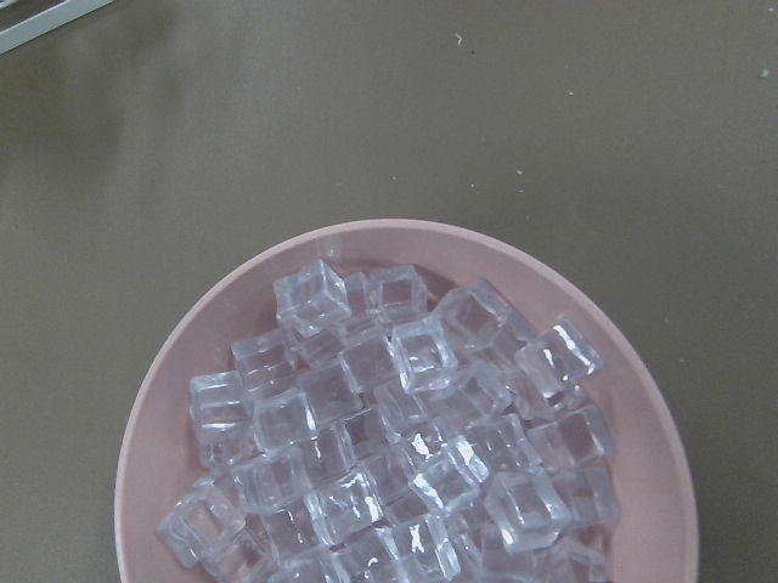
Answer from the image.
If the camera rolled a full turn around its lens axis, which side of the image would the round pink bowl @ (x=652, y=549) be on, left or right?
Right.

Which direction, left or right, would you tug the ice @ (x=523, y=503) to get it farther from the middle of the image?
Right.

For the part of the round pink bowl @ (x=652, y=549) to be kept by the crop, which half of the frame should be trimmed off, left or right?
Left.

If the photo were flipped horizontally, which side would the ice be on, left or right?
Left.

